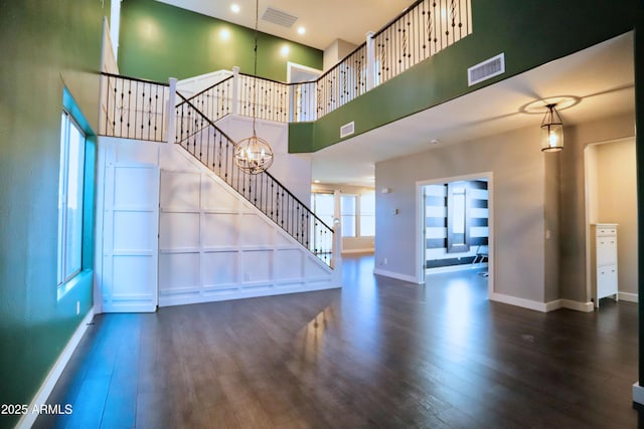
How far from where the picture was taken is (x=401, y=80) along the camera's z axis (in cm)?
426

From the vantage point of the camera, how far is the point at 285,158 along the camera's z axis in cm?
682

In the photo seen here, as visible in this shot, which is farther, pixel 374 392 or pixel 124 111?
pixel 124 111

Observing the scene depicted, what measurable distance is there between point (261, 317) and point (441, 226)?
224 inches

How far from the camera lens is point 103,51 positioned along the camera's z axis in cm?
464

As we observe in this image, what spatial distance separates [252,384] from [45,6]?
10.5 ft

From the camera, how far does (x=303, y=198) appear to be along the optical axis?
23.0 feet

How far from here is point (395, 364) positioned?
9.10 ft

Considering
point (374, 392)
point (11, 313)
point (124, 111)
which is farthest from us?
point (124, 111)

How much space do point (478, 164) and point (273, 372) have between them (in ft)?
15.6

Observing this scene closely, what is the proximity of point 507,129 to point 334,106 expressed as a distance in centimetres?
352

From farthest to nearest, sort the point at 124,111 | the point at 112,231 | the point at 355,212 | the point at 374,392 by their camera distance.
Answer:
the point at 355,212 → the point at 124,111 → the point at 112,231 → the point at 374,392

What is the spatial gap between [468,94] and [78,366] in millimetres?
4782

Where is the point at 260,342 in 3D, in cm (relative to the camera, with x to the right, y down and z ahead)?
(-67, 139, 329)

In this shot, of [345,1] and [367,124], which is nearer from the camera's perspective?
[367,124]

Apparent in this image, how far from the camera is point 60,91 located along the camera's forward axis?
2545 millimetres

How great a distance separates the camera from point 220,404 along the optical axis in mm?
2158

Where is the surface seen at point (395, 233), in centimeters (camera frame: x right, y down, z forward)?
(170, 44, 694)

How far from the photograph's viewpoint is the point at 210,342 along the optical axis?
10.8 ft

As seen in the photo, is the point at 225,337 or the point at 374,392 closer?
the point at 374,392

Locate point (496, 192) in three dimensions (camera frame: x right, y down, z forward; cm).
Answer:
(294, -37, 508)

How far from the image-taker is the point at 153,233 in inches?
171

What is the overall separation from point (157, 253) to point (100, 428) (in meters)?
2.80
